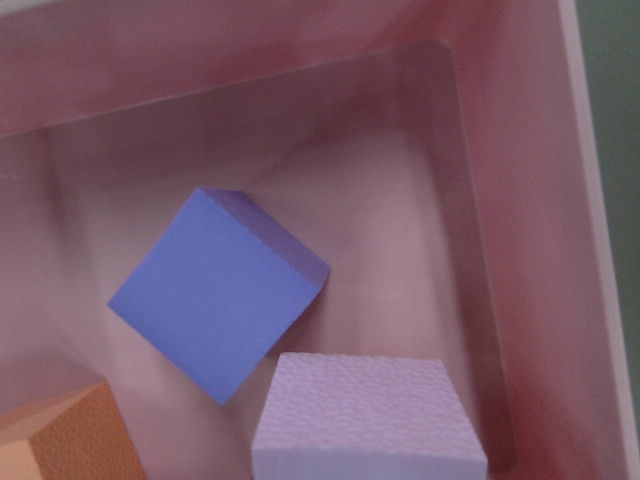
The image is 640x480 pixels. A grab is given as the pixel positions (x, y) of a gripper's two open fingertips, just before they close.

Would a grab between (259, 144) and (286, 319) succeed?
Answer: No

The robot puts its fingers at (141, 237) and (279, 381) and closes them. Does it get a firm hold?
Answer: Yes

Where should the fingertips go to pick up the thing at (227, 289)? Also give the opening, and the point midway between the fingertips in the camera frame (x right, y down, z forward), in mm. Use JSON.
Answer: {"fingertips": [[160, 224], [302, 344]], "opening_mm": 82, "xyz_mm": [-39, 20, 205]}

